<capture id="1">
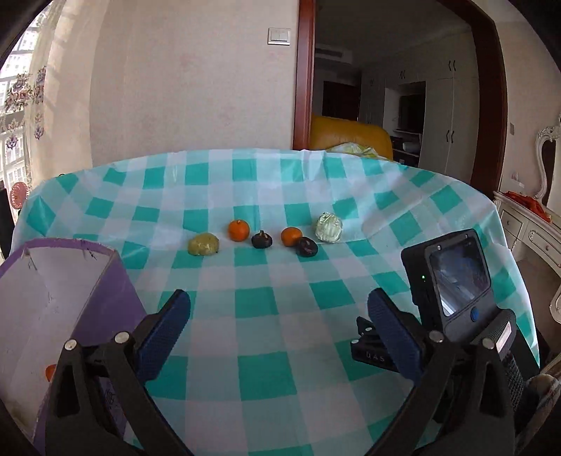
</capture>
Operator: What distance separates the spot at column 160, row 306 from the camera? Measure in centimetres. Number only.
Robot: 26.0
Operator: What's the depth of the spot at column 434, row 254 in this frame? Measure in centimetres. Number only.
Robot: 12.7
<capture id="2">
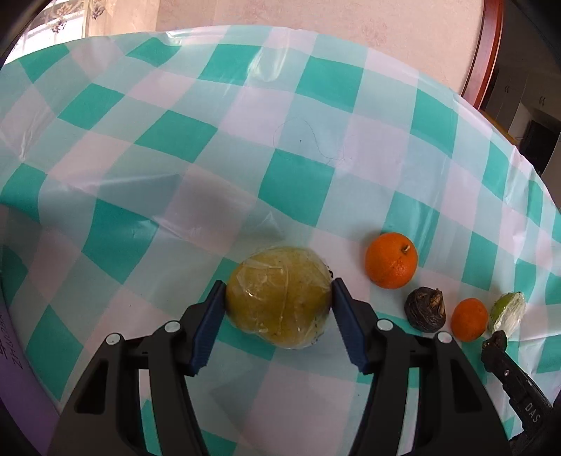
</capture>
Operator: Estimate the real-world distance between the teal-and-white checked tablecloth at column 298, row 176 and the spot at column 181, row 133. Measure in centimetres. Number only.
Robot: 11.0
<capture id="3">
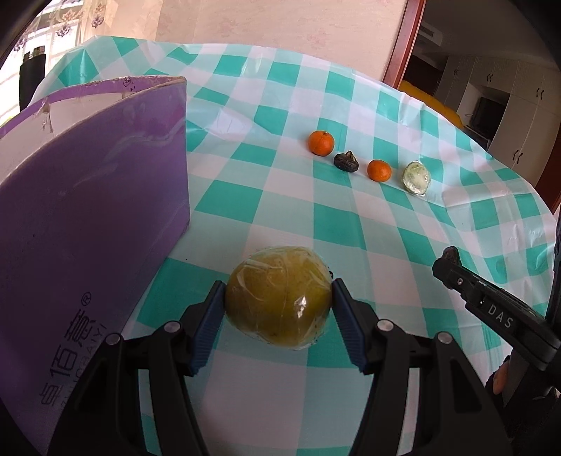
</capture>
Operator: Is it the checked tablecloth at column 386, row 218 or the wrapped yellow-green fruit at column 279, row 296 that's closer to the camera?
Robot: wrapped yellow-green fruit
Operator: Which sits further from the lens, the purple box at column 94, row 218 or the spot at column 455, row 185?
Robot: spot at column 455, row 185
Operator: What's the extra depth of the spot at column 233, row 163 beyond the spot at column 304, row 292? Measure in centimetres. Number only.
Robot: 16.4
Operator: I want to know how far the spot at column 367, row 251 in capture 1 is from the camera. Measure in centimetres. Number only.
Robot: 41.5
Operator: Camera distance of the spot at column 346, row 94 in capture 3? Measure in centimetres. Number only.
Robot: 34.6
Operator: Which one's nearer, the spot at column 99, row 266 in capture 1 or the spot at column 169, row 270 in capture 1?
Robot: spot at column 99, row 266 in capture 1
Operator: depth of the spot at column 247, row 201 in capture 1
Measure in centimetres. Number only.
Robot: 46.8
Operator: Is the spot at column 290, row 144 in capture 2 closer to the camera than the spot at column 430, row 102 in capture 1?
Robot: yes
